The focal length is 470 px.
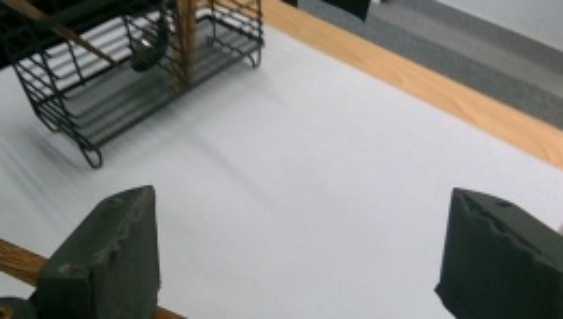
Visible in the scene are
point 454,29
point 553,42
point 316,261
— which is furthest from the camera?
point 454,29

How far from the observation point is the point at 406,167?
38.2 cm

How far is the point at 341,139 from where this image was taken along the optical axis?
403 millimetres

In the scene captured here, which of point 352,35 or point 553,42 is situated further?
point 553,42

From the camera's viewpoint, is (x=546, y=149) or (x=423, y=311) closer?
(x=423, y=311)

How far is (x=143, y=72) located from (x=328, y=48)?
0.685ft

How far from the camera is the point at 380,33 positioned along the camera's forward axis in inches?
71.81

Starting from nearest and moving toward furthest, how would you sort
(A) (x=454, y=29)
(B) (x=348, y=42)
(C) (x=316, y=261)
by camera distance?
(C) (x=316, y=261) < (B) (x=348, y=42) < (A) (x=454, y=29)

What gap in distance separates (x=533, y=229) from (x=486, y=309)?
1.6 cm

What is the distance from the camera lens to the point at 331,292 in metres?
0.297

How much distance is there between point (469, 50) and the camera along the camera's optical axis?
5.729 feet

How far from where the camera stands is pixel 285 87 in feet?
1.489

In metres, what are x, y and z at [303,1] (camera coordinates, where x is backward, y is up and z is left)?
(-1.879, 0.615, -0.081)

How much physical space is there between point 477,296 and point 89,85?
421 mm

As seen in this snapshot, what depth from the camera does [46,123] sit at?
0.393 m

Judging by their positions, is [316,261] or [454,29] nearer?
[316,261]

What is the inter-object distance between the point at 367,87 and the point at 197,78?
16.3 cm

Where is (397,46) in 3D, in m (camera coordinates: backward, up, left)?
(-1.760, 0.410, -0.421)

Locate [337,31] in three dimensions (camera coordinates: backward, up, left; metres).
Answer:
(-0.570, 0.151, -0.066)

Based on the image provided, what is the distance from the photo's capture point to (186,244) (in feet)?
1.045

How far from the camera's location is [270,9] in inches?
23.59

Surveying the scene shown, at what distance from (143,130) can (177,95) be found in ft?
0.140

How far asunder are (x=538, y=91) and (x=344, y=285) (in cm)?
153.9
